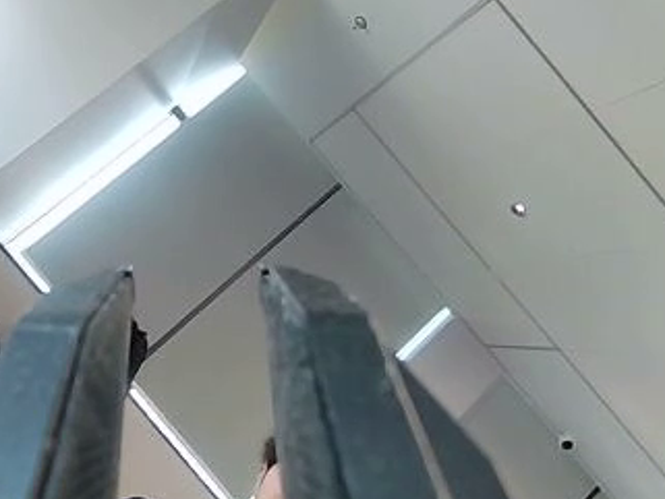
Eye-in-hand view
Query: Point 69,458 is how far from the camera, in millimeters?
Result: Maybe 60 mm.
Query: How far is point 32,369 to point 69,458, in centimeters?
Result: It comes to 1.1 cm.
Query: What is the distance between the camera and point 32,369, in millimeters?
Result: The depth is 65 mm.
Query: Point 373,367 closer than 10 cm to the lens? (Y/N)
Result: Y
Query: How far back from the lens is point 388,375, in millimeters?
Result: Close to 70 mm.
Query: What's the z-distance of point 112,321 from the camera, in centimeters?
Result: Maybe 7.9 cm.
